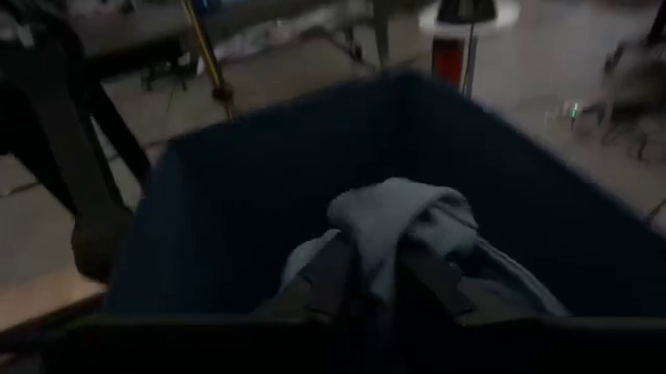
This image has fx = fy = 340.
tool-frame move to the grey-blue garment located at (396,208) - Right by 0.3 in, up by 0.6 in and back by 0.2 in.
